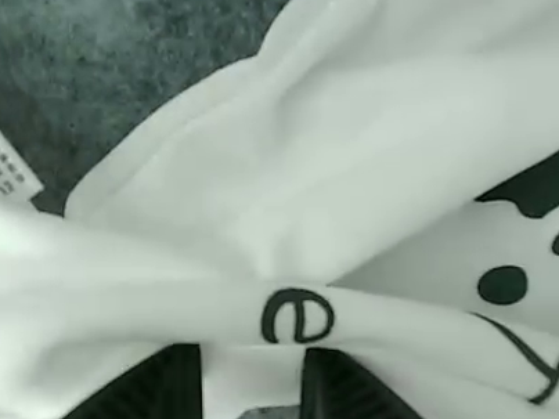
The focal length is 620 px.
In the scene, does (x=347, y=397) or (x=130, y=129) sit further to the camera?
(x=130, y=129)

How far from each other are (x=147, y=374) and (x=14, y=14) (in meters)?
0.079

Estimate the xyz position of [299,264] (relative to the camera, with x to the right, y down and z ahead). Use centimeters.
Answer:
(0.4, 1.1, 12.7)

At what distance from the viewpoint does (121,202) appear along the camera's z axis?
129mm

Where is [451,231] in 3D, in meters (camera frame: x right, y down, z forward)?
(0.038, 0.005, 0.142)

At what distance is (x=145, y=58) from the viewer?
13.4 centimetres

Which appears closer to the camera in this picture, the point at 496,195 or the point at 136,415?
the point at 136,415

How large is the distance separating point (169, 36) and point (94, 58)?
1.7cm

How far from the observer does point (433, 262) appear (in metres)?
0.143

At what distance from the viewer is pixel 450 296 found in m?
0.146

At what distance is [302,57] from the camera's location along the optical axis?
0.406 feet

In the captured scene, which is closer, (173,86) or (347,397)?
(347,397)

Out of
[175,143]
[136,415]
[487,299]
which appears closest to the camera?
[136,415]

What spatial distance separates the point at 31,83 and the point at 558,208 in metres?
0.117

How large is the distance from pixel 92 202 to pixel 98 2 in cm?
4.1

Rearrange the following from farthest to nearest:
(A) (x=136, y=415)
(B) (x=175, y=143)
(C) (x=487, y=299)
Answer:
(C) (x=487, y=299) → (B) (x=175, y=143) → (A) (x=136, y=415)

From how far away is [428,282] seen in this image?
144 mm

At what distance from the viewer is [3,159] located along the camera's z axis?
136mm

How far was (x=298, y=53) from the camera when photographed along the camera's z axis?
12.4 cm

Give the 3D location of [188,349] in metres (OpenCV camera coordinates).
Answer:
(-0.018, 0.028, 0.123)

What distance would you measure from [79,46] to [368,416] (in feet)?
0.308

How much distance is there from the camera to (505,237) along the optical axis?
0.470 feet

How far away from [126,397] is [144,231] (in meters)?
0.036
